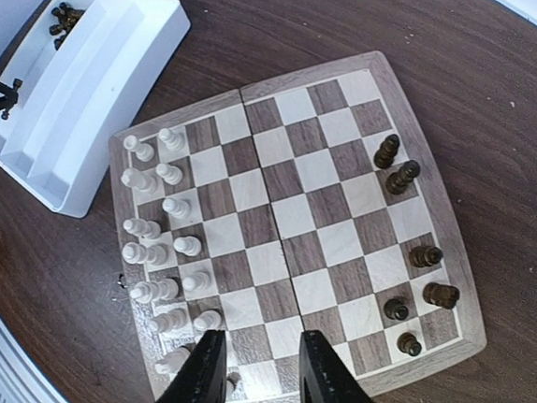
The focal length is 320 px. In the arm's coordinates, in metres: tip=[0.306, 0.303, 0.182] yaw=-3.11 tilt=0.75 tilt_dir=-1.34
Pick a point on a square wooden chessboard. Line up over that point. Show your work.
Square wooden chessboard: pixel (303, 232)
Spot straight below the gripper: (297, 305)
Error right in the picture ≈ 0.007 m
Error up in the picture ≈ 0.058 m
Picture right, in the arm's axes = (cos(yaw), sin(yaw)) = (cos(-3.11), sin(-3.11)) = (-1.000, -0.032)
Picture up, in the arm's axes = (-sin(yaw), cos(yaw)) = (0.032, -1.000)
Move = error right × picture right + error up × picture up = 0.007 × (-1.000, -0.032) + 0.058 × (0.032, -1.000) = (-0.005, -0.058) m
Target = tip + move = (0.306, 0.303) + (-0.005, -0.058) = (0.301, 0.245) m
Length of the move = √((-0.005)² + (-0.058)²) = 0.058 m
Lined up to begin with (within 0.02 m)? 0.058 ≥ 0.02, so no
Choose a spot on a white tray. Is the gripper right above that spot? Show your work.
White tray: pixel (85, 90)
Spot straight below the gripper: (297, 305)
Error right in the picture ≈ -0.239 m
Error up in the picture ≈ 0.233 m
Picture right, in the arm's axes = (cos(yaw), sin(yaw)) = (cos(-3.11), sin(-3.11)) = (-1.000, -0.032)
Picture up, in the arm's axes = (-sin(yaw), cos(yaw)) = (0.032, -1.000)
Move = error right × picture right + error up × picture up = -0.239 × (-1.000, -0.032) + 0.233 × (0.032, -1.000) = (0.246, -0.225) m
Target = tip + move = (0.306, 0.303) + (0.246, -0.225) = (0.552, 0.078) m
Length of the move = √(0.246² + (-0.225)²) = 0.333 m
Lined up (within 0.02 m)? 0.333 ≥ 0.02, so no
